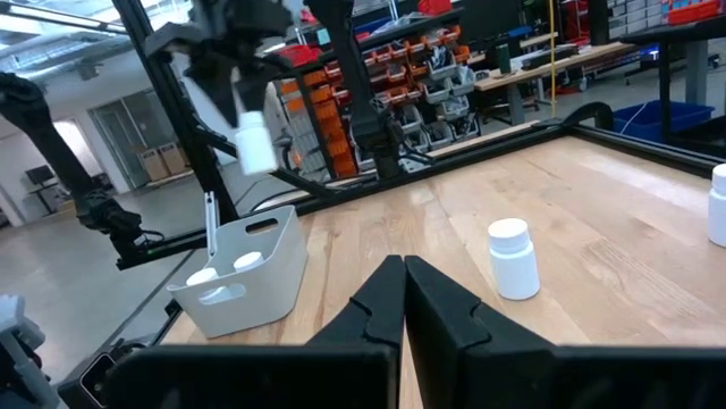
What's the depth to the spot at pixel (99, 39)?
A: 9215 millimeters
B: 4889 millimeters
C: 2594 millimeters
D: 17368 millimeters
Answer: B
From where this photo was taken, how far away is the spot at pixel (623, 203)?
A: 672 millimeters
B: 454 millimeters
C: 207 millimeters
D: 307 millimeters
Answer: B
Estimate how far from the lens the spot at pixel (429, 144) is.
A: 1278 millimeters
B: 2674 millimeters
Answer: B
Is it the case that the spot at pixel (304, 48) is closer to the camera than the spot at pixel (649, 176)?
A: Yes
B: No
Answer: B
hey which is further back, the spot at pixel (660, 267) or the spot at pixel (290, 213)
A: the spot at pixel (290, 213)
B: the spot at pixel (660, 267)
Answer: A
If you measured straight from the spot at pixel (649, 176) to the spot at pixel (660, 267) with a ruler, what would you get?
A: 69 millimeters
B: 122 millimeters
C: 215 millimeters
Answer: C
Measure how far the spot at pixel (623, 203) and the spot at pixel (429, 144) are from each other.
A: 3399 millimeters
B: 2268 millimeters
Answer: B
